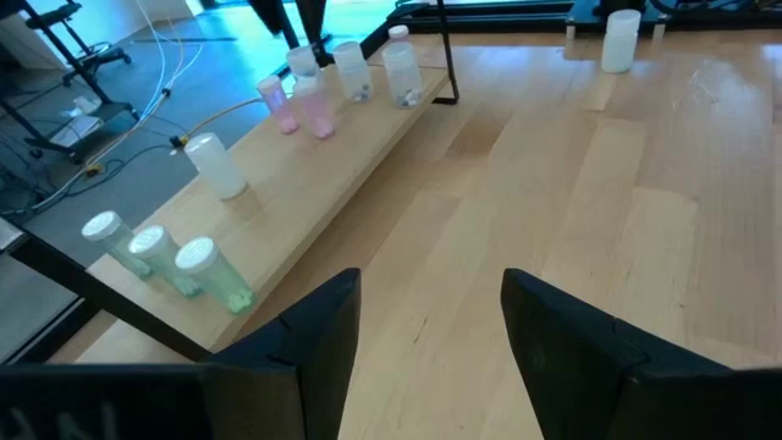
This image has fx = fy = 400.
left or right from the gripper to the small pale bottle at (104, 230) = left
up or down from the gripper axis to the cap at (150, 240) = down
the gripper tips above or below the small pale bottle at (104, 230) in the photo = below
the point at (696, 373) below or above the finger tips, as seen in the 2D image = below
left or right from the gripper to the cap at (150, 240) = left
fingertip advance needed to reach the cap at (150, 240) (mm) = 166
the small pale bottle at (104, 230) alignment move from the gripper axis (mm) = left: 242 and down: 56
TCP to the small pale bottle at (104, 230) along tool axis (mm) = 193
